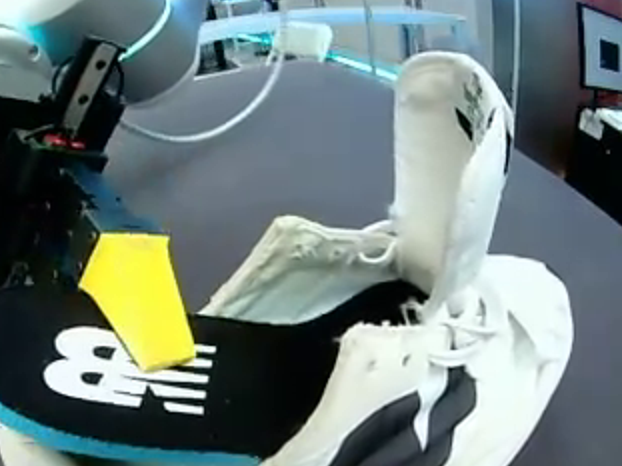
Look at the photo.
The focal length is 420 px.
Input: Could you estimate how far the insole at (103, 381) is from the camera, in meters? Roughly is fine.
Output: About 0.09 m.
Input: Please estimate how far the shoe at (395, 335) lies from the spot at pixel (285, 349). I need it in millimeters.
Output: About 38 mm.
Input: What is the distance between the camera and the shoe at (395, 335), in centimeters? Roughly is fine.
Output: About 12 cm.
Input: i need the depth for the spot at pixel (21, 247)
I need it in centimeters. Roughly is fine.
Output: About 14 cm.
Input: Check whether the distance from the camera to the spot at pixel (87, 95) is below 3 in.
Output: No.
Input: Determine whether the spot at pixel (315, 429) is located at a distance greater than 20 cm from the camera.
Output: No.
